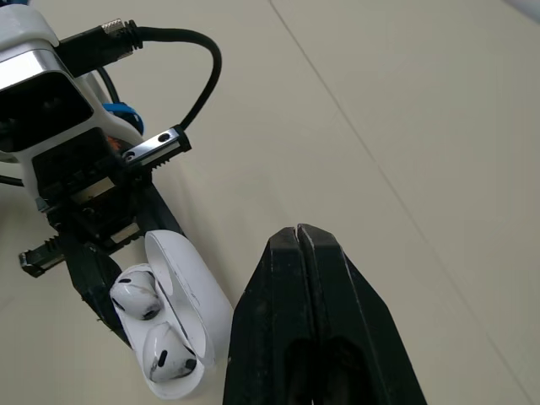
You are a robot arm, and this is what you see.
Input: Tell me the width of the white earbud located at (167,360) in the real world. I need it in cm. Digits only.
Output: 1.4
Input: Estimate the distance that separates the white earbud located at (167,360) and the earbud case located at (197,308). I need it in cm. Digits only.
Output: 1.8
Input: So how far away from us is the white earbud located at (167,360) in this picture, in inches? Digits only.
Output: 3.8
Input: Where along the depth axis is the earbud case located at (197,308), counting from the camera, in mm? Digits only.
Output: 96
